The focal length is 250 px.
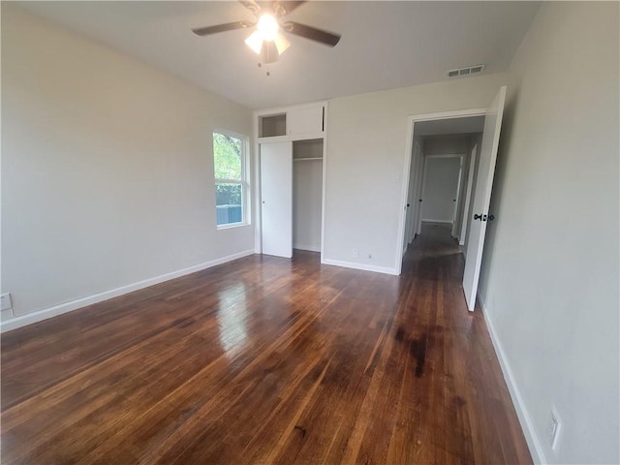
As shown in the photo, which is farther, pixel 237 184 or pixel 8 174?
pixel 237 184

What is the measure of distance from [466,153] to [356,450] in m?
6.73

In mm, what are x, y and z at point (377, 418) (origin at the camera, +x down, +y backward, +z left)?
(985, -1318, -356)

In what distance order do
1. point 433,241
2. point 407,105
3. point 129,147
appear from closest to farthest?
1. point 129,147
2. point 407,105
3. point 433,241

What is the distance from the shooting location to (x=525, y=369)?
1.37 meters

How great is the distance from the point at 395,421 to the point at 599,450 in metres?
0.77

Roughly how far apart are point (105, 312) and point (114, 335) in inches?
20.6

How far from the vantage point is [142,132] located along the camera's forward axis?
2.75 metres

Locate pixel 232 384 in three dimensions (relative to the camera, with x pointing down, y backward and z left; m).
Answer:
(0.93, -1.54, 0.47)

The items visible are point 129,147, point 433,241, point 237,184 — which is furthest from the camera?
point 433,241

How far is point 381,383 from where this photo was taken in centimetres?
157

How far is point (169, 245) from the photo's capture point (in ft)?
10.5

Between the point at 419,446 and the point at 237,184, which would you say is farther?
the point at 237,184

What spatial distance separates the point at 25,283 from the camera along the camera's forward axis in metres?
2.08

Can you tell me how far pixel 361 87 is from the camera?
3.25 m

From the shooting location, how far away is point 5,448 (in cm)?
113

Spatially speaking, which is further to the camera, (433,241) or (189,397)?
(433,241)

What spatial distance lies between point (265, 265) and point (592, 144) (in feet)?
11.7

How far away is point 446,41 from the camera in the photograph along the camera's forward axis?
2.20 meters

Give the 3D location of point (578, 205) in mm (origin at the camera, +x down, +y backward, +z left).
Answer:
(-111, -1037, -1117)

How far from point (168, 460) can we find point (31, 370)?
129cm

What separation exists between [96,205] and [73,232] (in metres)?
0.31

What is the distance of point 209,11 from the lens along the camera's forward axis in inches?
74.2
